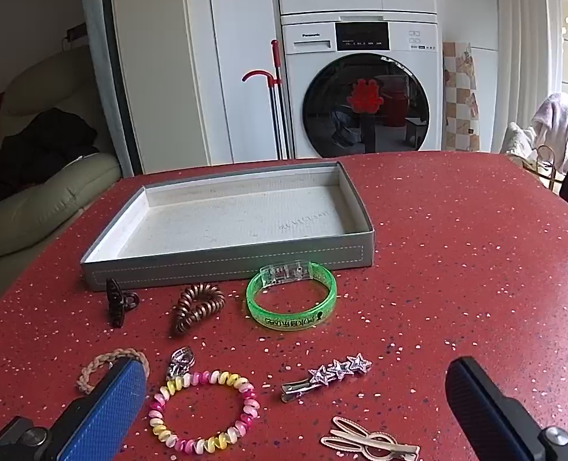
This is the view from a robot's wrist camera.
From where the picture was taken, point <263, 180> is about 49.8 cm away.
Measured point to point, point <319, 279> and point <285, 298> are 3.6 cm apart.
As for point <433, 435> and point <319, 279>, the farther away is point <319, 279>.
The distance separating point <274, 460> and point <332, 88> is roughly 129.4 cm.
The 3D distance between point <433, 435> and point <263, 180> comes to 39.7 cm.
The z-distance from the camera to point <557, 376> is 17.8 cm.
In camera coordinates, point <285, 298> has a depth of 29.5 cm.
